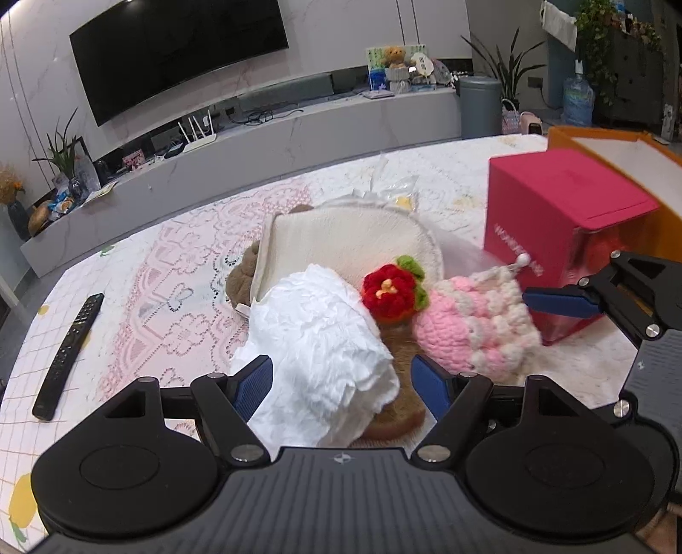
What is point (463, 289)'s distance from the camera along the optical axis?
0.23m

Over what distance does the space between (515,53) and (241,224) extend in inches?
92.78

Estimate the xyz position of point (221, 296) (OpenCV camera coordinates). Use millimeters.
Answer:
(-152, 12, 373)

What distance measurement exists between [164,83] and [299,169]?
100.3 cm

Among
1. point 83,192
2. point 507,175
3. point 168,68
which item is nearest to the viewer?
point 507,175

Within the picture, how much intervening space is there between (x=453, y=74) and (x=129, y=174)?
215.5 cm

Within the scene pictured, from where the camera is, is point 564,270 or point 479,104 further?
point 479,104

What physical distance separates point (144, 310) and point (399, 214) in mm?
359

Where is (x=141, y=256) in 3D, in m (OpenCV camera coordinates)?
(-0.373, -0.055, 0.497)

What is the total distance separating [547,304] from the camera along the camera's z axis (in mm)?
198

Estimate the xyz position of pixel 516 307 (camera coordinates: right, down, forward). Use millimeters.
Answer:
(132, 16, 219)

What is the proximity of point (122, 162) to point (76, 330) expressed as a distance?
6.307ft

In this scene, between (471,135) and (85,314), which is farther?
(471,135)

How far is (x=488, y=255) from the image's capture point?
29.2 centimetres

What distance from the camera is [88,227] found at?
63.24 inches

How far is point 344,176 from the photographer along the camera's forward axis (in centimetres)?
54.5

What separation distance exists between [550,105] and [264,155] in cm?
227.8

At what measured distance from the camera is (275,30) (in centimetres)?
130.5

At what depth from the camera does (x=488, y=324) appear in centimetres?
21.1

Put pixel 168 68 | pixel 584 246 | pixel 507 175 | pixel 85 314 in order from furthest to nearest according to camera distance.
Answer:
pixel 168 68 > pixel 85 314 > pixel 507 175 > pixel 584 246

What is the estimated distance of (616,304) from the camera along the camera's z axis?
138 millimetres

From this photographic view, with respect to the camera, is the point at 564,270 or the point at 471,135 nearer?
the point at 564,270

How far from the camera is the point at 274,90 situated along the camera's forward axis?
1.65 meters
